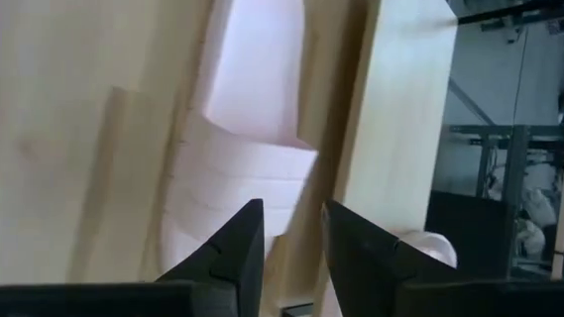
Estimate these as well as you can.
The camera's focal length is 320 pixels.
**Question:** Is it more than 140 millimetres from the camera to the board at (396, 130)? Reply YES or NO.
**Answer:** YES.

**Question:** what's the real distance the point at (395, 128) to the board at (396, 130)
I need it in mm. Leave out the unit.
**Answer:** 3

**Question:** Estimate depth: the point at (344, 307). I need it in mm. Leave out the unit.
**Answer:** 89

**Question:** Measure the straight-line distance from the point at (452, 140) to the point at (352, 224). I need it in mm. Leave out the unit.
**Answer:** 3062

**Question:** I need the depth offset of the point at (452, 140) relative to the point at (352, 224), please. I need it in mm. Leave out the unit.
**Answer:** 2703

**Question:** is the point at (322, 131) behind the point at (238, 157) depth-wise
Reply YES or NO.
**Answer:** YES.

